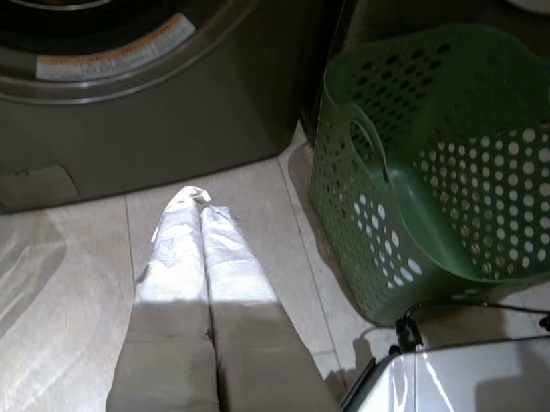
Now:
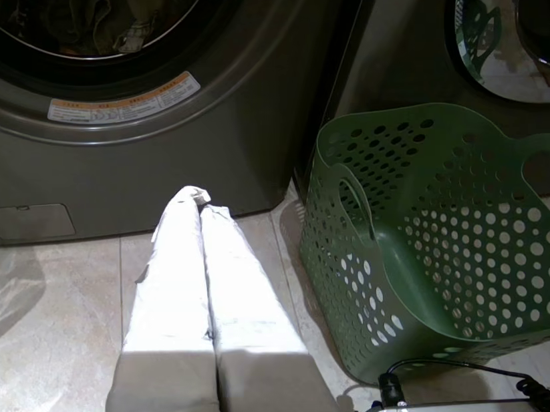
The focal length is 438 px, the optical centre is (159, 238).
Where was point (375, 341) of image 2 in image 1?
[391, 285]
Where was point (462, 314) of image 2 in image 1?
[481, 250]
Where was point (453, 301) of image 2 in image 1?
[472, 237]
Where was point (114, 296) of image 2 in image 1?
[124, 255]
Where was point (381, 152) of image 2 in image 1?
[394, 84]
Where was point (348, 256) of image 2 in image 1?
[361, 199]
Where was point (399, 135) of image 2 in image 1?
[414, 64]
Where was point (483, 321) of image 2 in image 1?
[503, 255]
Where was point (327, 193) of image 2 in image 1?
[336, 135]
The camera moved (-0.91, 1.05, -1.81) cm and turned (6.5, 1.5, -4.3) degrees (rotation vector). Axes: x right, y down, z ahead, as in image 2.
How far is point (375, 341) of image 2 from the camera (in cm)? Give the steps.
Same point in image 1: (391, 285)
Lens distortion: small
With the camera's turn undone = (391, 285) rotated by (-6.5, -1.5, 4.3) degrees = (375, 352)
Parallax in y = 352 - 341 = 11 px
Pixels from centre = 352 - 238 = 114 px
Depth = (focal length × move down - pixels from centre × move ahead) / parallax = (438 × 1.05 - 114 × (-1.81)) / 11 = (459.9 - (-206.34)) / 11 = 666.24 / 11 = 60.6 cm
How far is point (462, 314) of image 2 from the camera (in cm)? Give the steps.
Same point in image 1: (481, 250)
Lens distortion: small
With the camera's turn undone = (481, 250) rotated by (-6.5, -1.5, 4.3) degrees = (464, 323)
Parallax in y = 323 - 314 = 9 px, too small to triangulate
Depth ≈ 74.4 cm
